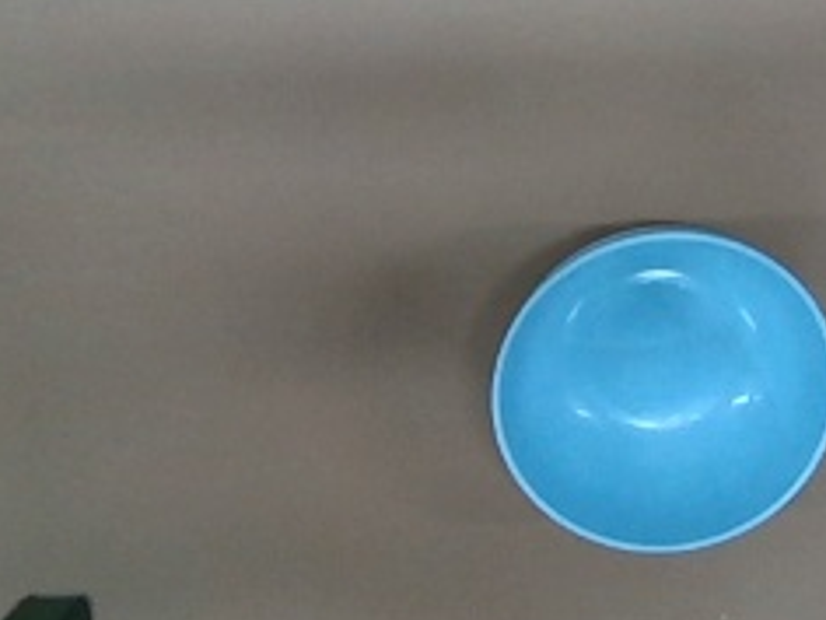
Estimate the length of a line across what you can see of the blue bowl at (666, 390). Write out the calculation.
True size ≈ 12.9 cm
Edge pixels: (666, 229), (666, 551)
Apparent size = 551 - 229 = 322 px
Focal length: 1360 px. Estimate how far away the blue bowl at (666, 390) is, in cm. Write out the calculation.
Depth = focal length · true size / apparent size = 1360 · 12.9 / 322 = 54.5 cm
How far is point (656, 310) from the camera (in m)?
0.558
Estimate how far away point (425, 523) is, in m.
0.585
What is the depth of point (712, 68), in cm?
54.4
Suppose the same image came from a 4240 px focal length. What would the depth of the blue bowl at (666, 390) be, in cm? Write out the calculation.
Depth = focal length · true size / apparent size = 4240 · 12.9 / 322 = 169.9 cm
